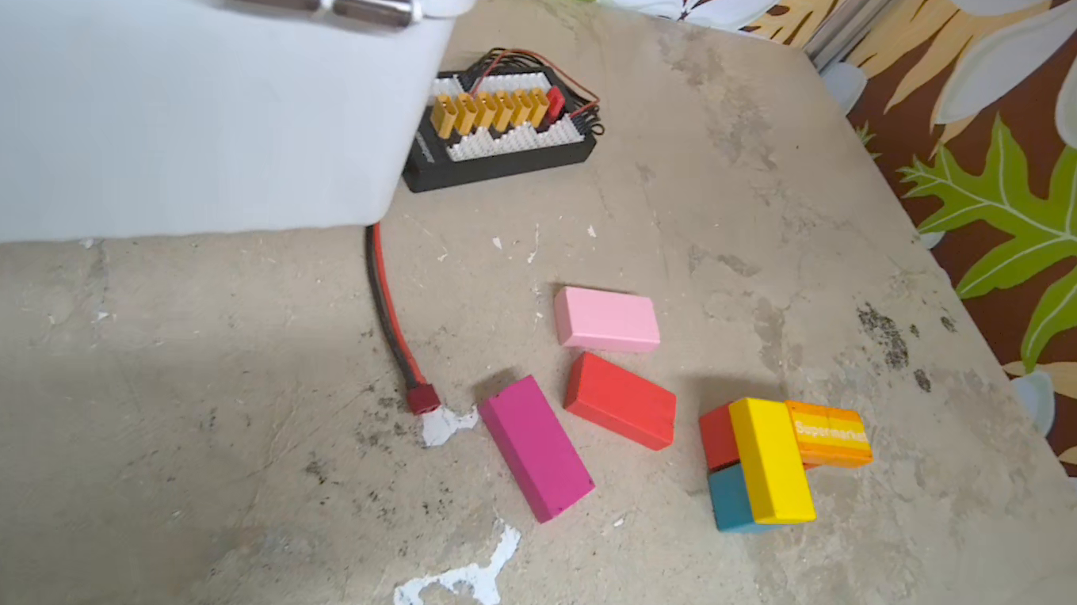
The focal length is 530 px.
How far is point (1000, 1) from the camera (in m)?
0.529
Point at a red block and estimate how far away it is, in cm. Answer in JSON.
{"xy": [609, 397], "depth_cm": 28.0}
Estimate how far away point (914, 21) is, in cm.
59.5
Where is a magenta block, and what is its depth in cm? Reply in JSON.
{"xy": [519, 416], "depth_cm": 25.5}
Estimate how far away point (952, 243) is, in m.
0.585
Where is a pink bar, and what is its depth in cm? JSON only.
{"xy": [598, 321], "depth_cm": 30.0}
